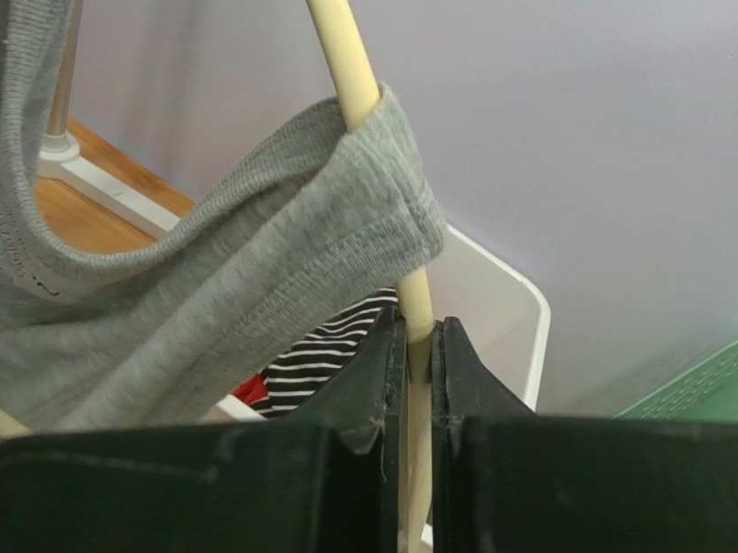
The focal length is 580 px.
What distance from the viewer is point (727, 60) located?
46.7 cm

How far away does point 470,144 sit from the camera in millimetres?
585

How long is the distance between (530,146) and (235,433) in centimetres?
57.2

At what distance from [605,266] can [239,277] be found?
0.546 m

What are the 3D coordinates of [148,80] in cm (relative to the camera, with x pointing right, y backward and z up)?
(-25.2, -68.2, 22.6)

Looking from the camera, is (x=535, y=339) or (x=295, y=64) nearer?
(x=535, y=339)

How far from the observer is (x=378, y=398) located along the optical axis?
9.0cm

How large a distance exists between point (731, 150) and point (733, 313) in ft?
0.581

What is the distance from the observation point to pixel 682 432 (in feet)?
0.107

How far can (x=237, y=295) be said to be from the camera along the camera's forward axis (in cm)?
12.8

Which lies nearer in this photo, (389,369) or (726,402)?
(389,369)

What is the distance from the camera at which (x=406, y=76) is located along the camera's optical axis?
575 millimetres

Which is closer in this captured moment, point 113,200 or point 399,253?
point 399,253

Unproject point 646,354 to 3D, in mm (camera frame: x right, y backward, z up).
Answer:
(315, -626, -89)

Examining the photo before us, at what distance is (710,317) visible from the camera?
578 mm

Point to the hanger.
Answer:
(334,37)

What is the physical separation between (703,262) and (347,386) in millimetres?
574

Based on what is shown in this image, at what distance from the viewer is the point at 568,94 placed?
52.8cm
